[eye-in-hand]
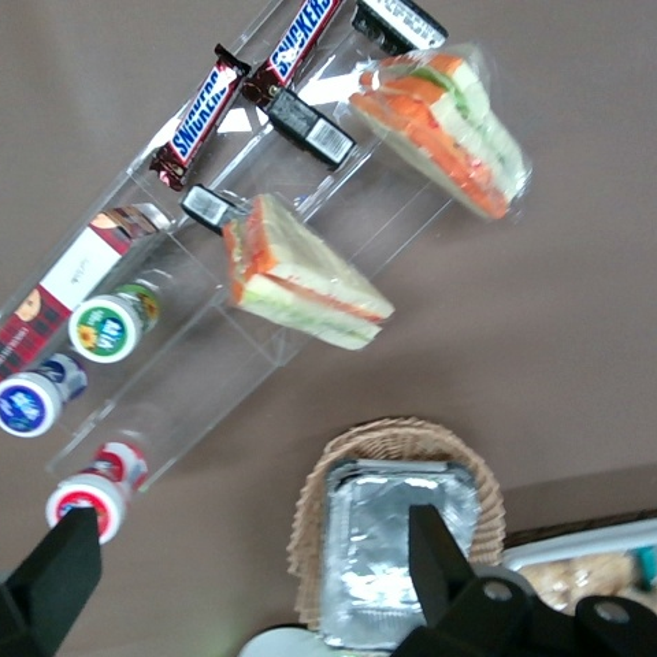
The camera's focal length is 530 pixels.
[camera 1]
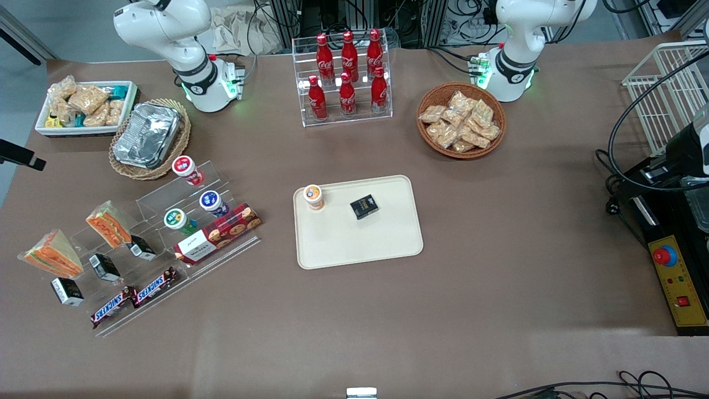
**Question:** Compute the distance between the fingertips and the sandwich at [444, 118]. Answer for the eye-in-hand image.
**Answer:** Approximately 26.1 centimetres

